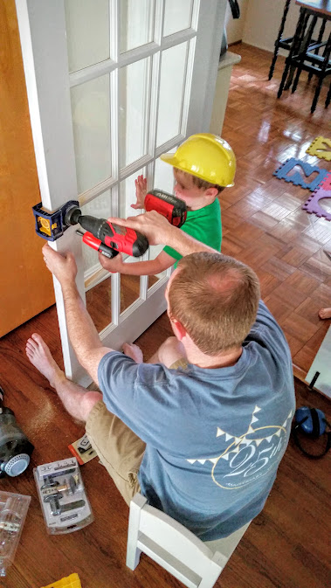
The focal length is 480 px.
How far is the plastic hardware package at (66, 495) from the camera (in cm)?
151.3
